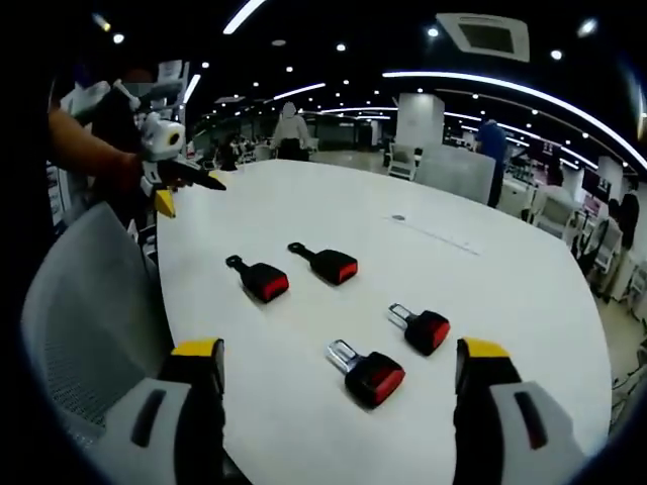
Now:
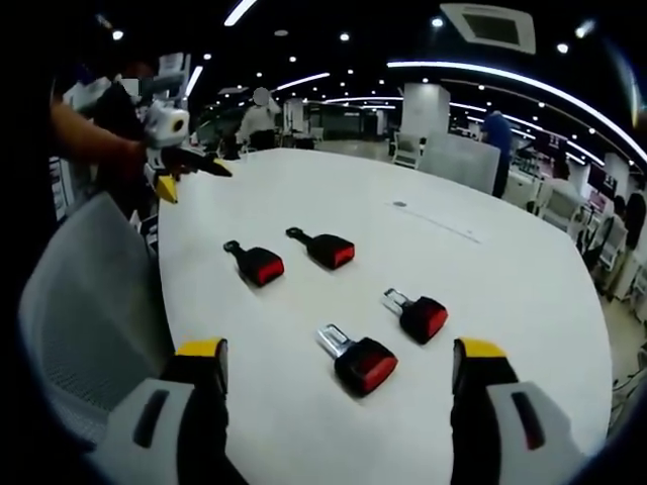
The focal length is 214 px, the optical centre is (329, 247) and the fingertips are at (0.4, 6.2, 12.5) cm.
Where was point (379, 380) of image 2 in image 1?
[388, 392]
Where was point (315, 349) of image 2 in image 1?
[325, 364]
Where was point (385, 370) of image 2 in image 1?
[394, 382]
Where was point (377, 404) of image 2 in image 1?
[386, 415]
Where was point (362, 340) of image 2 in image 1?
[370, 354]
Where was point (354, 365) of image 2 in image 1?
[364, 380]
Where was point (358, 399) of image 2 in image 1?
[369, 410]
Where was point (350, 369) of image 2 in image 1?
[361, 383]
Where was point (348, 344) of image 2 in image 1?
[357, 358]
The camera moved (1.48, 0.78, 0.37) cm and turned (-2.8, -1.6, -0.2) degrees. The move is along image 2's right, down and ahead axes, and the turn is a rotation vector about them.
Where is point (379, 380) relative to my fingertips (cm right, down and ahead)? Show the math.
Match in image 1: (388, 392)
Lens distortion: too large to triangulate
Depth: about 16.2 cm
Right of the camera: about 4.5 cm
Down from the camera: about 11.9 cm
Offset = (right, down, depth) - fingertips = (4.5, 11.9, 16.2) - (0.4, 6.2, 12.5) = (4.1, 5.7, 3.7) cm
Between the fingers? no
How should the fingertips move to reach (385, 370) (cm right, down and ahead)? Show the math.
Match in image 1: (394, 382)
Lens distortion: too large to triangulate
Depth: about 16.7 cm
Right of the camera: about 5.1 cm
Down from the camera: about 11.2 cm
Offset = (right, down, depth) - fingertips = (5.1, 11.2, 16.7) - (0.4, 6.2, 12.5) = (4.7, 5.0, 4.2) cm
Between the fingers? no
